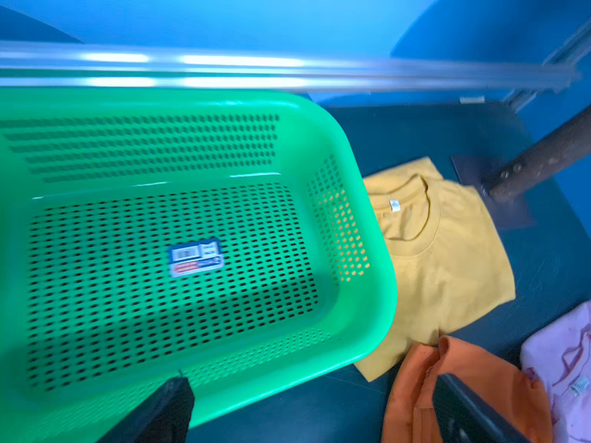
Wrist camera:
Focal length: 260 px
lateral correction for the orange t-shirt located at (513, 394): Right.
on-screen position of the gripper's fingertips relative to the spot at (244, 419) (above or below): Above.
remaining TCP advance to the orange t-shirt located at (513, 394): 12 centimetres.
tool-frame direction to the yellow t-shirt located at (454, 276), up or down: Down.
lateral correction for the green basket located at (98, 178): Left.
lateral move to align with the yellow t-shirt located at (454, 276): Right by 19 centimetres.
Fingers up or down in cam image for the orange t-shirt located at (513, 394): Down.
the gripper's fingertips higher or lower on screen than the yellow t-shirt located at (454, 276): Lower.
